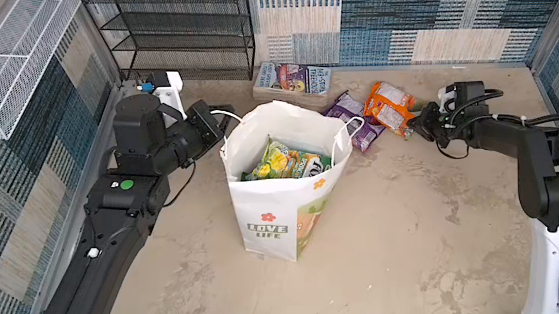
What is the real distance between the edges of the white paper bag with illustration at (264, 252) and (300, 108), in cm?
29.0
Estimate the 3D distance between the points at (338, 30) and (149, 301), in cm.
78.6
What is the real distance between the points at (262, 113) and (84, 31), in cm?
60.6
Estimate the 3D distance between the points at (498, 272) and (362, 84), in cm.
56.7
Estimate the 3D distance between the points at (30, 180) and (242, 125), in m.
0.466
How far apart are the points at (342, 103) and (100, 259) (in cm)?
75.0
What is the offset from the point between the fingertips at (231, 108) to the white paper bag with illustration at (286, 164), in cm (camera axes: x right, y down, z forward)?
9.2, 10.9, 8.6
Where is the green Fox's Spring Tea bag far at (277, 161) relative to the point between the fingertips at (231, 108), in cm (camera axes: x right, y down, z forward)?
7.4, 10.2, 8.3
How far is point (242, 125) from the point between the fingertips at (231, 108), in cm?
4.4
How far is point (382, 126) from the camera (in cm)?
109.0
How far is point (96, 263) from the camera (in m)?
0.468
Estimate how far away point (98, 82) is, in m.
1.175
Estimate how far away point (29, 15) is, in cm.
86.9
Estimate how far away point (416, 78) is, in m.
1.228
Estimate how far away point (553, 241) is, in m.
0.613
